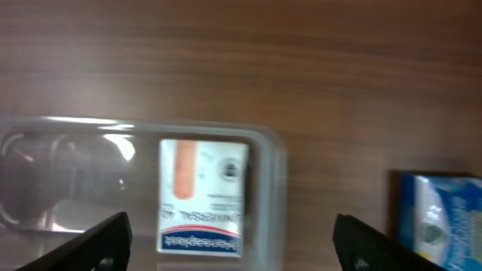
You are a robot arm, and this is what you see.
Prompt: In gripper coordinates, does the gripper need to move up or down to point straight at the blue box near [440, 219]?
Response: Down.

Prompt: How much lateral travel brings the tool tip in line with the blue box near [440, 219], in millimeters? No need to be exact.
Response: Right by 196mm.

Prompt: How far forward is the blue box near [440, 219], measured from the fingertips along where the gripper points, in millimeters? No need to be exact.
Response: 110mm.

